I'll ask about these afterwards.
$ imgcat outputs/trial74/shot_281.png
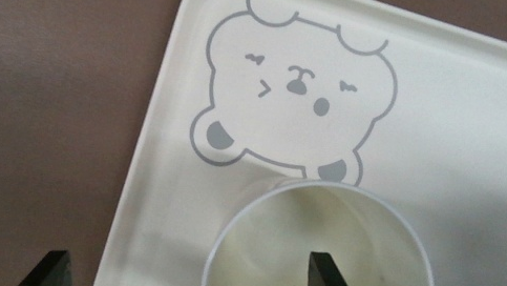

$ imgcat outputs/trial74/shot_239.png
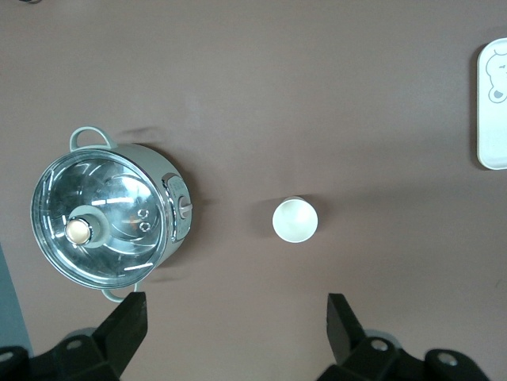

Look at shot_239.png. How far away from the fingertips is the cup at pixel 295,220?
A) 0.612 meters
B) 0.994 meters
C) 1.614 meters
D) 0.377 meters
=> D
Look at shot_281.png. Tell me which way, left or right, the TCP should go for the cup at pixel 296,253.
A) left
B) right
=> B
